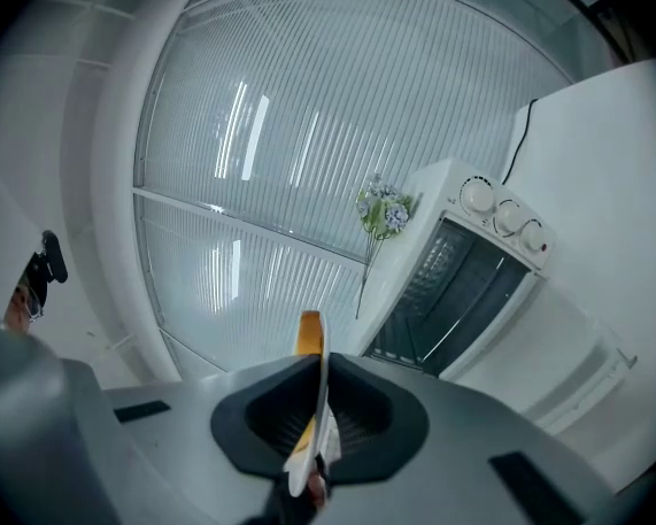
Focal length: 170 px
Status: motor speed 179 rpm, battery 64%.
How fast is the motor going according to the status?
The motor speed is 179 rpm.

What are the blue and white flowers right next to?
The flowers are right next to the white oven-like appliance with three knobs.

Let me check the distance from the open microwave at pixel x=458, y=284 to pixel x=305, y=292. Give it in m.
Roughly 0.507 m.

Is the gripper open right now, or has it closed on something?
Closed on something thin

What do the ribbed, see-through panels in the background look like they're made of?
They look like they're made of ribbed glass or clear plastic.

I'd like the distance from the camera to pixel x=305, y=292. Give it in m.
Looks like 0.645 m.

